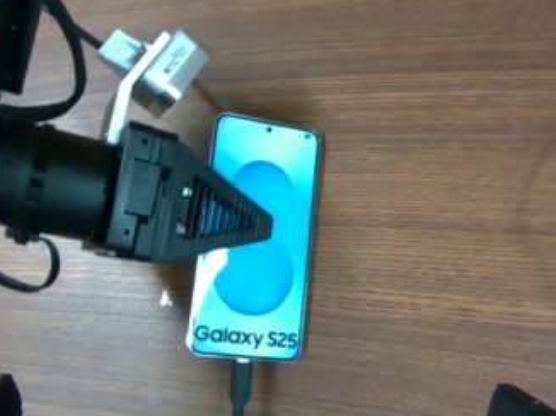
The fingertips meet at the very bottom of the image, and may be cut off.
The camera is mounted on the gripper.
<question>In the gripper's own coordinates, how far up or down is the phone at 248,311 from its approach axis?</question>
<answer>It's 125 mm down in the gripper's frame.</answer>
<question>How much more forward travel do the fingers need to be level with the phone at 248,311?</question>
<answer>Looks like 205 mm.</answer>
